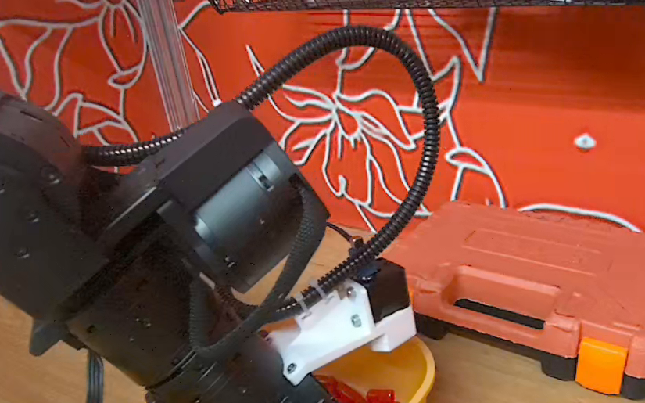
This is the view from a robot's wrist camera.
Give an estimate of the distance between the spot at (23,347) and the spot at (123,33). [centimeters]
46.0 centimetres
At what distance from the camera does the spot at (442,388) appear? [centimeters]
42.3 centimetres
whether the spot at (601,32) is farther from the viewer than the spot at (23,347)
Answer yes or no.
No
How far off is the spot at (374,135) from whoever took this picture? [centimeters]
71.3 centimetres
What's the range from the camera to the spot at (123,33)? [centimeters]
86.0 centimetres
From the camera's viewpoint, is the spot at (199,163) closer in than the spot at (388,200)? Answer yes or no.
Yes
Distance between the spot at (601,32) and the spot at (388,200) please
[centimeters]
32.6 centimetres
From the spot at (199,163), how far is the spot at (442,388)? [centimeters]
29.0 centimetres
